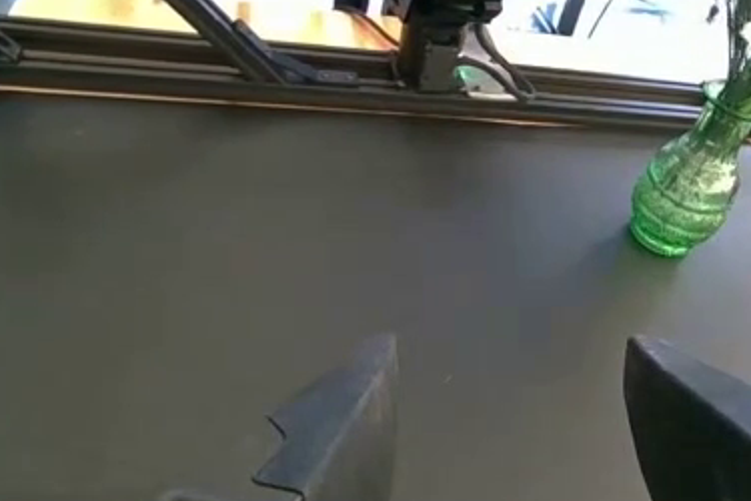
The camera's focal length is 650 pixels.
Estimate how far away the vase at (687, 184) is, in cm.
49.0
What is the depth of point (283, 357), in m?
0.385
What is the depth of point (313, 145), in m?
0.535
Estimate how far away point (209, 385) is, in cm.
36.2
